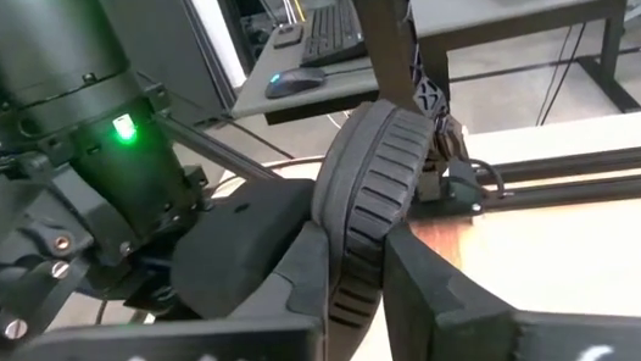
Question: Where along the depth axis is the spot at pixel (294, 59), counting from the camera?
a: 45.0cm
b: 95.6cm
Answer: b

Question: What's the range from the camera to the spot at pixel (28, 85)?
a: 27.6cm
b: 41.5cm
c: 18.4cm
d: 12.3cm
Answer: d

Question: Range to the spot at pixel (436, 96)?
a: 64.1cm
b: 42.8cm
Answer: b

